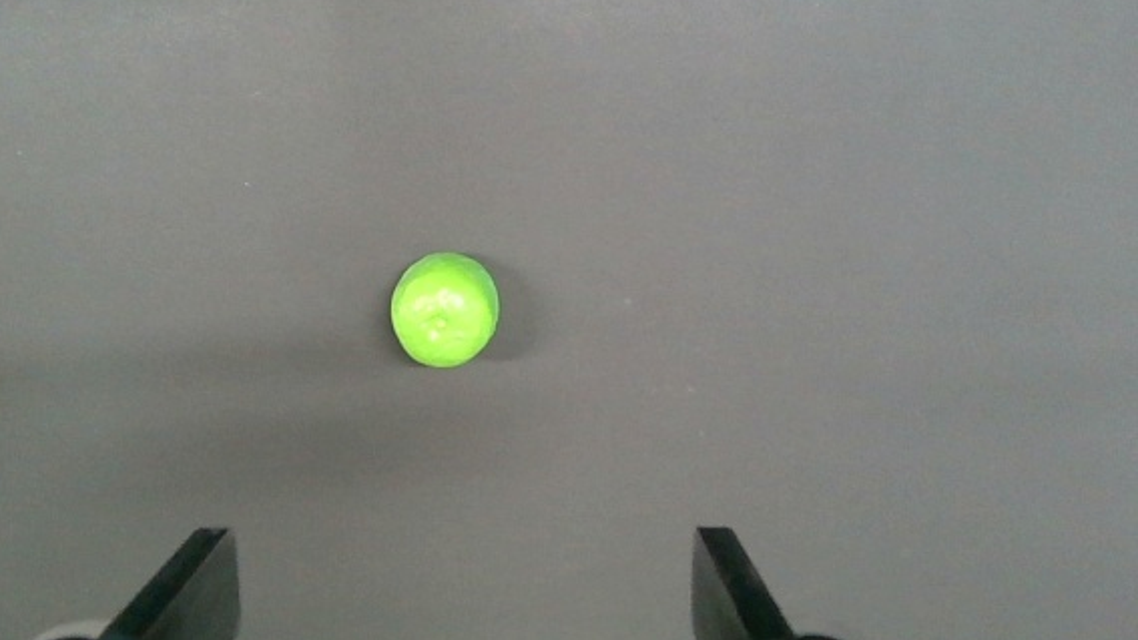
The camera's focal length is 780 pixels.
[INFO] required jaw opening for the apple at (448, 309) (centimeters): 7.6
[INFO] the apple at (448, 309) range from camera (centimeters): 52.3
